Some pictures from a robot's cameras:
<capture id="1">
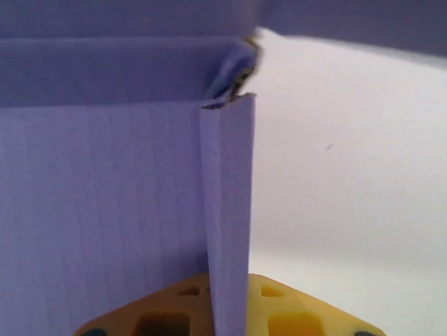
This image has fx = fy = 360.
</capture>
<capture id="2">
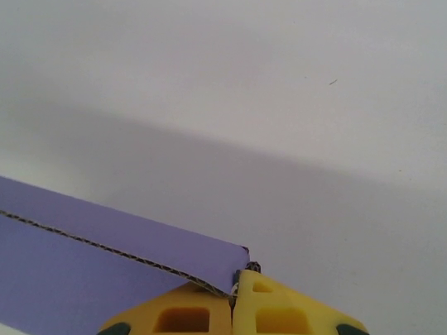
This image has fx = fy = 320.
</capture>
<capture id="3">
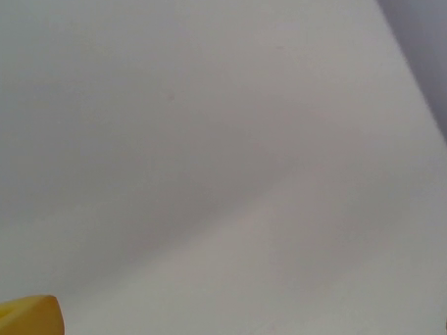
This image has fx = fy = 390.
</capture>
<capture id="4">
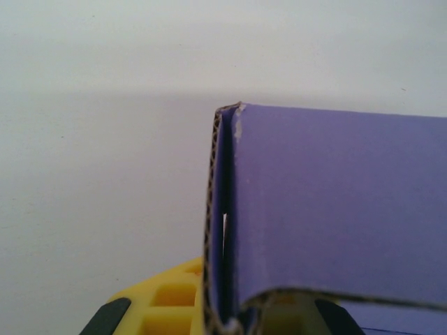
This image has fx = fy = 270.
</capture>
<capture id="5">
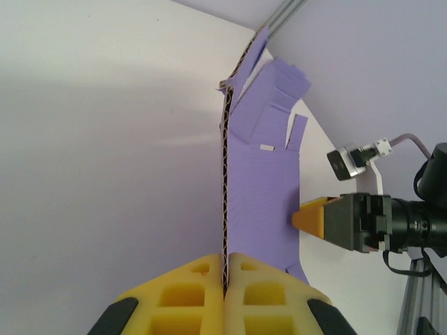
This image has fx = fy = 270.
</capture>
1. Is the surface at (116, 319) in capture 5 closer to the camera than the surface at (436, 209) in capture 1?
yes
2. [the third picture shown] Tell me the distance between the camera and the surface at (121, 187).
23.3 cm
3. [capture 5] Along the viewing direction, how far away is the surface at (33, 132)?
22.9 cm
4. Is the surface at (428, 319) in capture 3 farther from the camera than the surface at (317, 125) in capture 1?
yes
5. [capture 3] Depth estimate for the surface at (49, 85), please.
22.7 cm
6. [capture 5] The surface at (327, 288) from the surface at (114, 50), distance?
42.9 cm
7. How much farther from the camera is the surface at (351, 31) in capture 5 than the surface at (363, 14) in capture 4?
29.9 cm
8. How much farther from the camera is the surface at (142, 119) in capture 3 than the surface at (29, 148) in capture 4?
10.1 cm
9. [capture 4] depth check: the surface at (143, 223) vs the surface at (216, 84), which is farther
the surface at (216, 84)
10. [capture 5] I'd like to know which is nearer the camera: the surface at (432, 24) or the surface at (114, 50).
the surface at (114, 50)
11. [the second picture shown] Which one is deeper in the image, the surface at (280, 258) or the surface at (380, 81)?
the surface at (380, 81)
